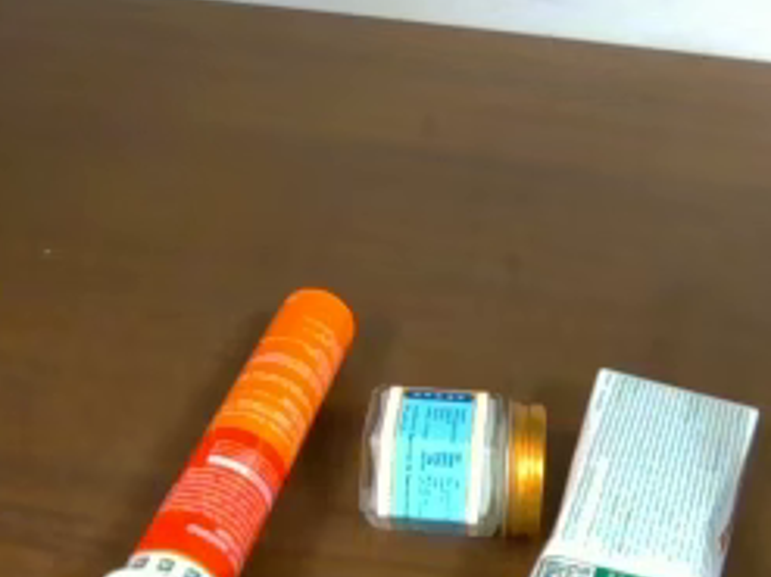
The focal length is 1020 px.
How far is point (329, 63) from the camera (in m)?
0.552
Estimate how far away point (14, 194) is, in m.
0.438
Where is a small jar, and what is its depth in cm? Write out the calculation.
Pixel: (447, 438)
Edge pixels: (362, 457), (540, 467)
Size in pixels = √((540 − 362)² + (467 − 457)²) = 178 px
True size ≈ 5.0 cm
Depth = focal length × true size / size in pixels = 1020 × 5.0 / 178 = 28.7 cm
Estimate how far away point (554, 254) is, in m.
0.425
